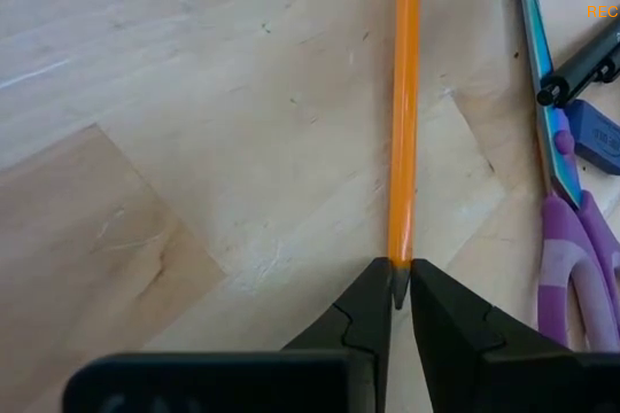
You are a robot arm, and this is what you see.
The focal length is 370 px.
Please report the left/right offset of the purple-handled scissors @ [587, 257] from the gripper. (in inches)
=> 3.0 to the right
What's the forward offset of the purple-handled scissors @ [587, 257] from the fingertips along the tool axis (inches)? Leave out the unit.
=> 1.3
